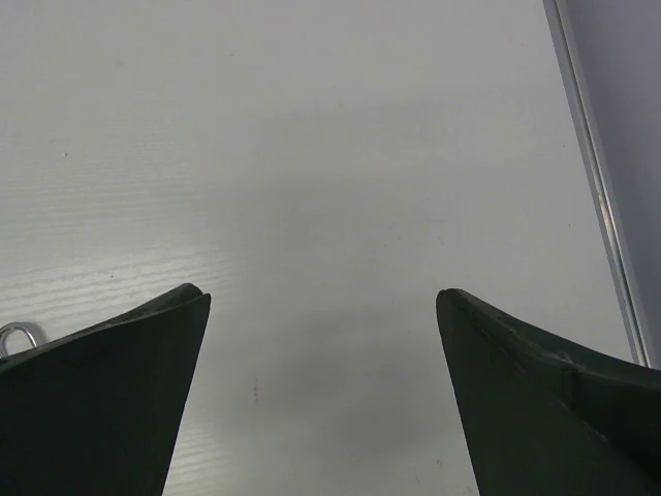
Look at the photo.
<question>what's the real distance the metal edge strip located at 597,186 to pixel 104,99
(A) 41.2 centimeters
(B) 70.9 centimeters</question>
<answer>A</answer>
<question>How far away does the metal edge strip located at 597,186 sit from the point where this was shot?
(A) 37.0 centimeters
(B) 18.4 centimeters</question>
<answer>A</answer>
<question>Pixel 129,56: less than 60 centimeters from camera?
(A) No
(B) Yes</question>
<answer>B</answer>
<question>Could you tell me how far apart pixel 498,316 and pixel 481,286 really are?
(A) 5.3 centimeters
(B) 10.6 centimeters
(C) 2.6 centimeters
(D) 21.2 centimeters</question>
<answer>D</answer>
